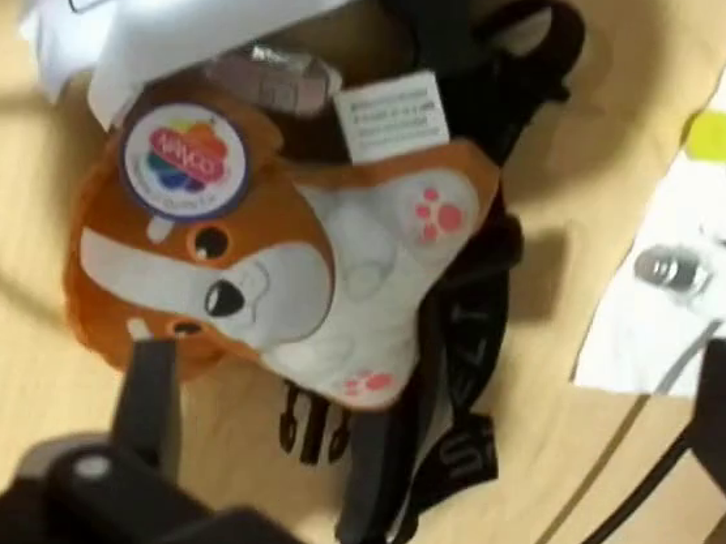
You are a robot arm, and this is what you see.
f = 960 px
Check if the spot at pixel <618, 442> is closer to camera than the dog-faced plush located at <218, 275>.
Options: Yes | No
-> No
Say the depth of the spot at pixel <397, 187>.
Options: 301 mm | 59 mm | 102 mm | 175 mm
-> 301 mm
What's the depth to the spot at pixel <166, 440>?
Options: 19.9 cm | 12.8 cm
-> 12.8 cm
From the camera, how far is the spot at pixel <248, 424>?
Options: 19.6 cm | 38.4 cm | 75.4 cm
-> 38.4 cm
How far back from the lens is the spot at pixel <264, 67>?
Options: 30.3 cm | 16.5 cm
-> 30.3 cm
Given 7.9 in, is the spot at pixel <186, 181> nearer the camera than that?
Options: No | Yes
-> No
